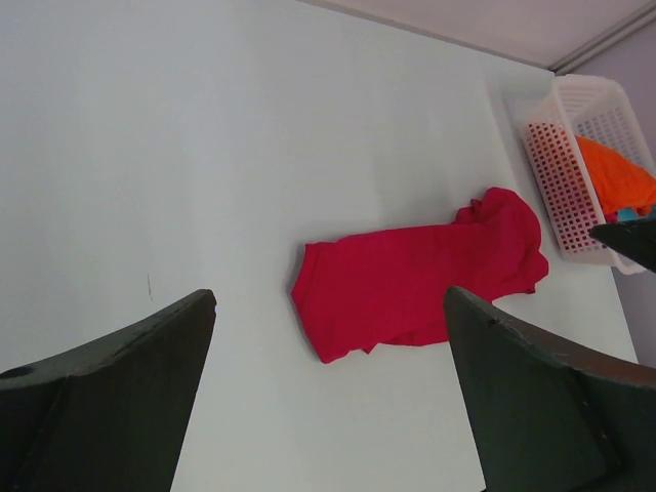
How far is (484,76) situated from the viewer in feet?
2.451

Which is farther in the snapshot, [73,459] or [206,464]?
[206,464]

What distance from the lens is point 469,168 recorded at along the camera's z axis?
662 mm

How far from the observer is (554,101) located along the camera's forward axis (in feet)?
2.206

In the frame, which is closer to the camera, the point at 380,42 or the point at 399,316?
the point at 399,316

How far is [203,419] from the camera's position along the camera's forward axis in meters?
0.383

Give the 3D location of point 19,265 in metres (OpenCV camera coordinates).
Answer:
(-0.267, 0.014, 0.340)

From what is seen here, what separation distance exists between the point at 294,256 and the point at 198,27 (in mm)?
301

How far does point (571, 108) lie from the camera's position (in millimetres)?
826

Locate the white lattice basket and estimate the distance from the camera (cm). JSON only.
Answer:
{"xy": [574, 174], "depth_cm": 66.0}

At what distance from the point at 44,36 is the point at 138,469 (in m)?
0.466

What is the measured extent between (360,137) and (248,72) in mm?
170

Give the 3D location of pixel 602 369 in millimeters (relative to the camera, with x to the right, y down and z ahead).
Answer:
(51, 22, 74)

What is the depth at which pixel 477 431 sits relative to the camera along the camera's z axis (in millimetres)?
118

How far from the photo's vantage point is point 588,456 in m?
0.068

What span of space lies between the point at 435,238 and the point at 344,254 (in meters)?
0.143

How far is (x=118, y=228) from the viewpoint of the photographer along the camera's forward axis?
383mm
